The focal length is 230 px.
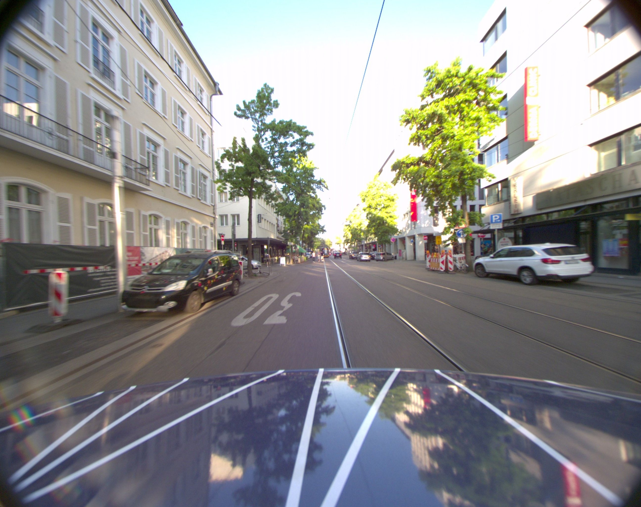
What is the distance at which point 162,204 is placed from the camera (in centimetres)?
1294

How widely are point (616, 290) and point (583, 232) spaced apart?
19.7ft

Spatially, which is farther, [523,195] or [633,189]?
[523,195]

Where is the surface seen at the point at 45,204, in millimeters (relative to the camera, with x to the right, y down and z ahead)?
(-9267, -1729, 7548)

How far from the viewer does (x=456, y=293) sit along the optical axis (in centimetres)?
846

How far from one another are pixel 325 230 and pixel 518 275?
2300 inches

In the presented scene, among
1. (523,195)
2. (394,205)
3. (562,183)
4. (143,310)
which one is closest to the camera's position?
(143,310)

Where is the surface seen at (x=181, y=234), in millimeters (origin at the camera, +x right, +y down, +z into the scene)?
(-9314, -1411, 14963)

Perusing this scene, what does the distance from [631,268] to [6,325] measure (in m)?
22.7

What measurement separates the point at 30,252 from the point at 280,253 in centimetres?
4269

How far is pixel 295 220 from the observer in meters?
34.4

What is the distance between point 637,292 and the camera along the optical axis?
25.2ft

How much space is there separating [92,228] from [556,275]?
1833 cm

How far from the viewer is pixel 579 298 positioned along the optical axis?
24.2 ft

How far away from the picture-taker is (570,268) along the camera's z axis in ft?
28.7

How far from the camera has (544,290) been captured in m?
9.09

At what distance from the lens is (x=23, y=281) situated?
625 cm

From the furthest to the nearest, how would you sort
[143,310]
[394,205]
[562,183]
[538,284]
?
[394,205]
[562,183]
[538,284]
[143,310]

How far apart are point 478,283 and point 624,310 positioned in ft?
16.9

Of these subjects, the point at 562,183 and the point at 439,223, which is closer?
the point at 562,183

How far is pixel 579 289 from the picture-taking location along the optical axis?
344 inches

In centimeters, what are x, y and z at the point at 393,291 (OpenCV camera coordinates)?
(296, 145, 927)

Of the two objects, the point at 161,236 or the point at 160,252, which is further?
the point at 161,236
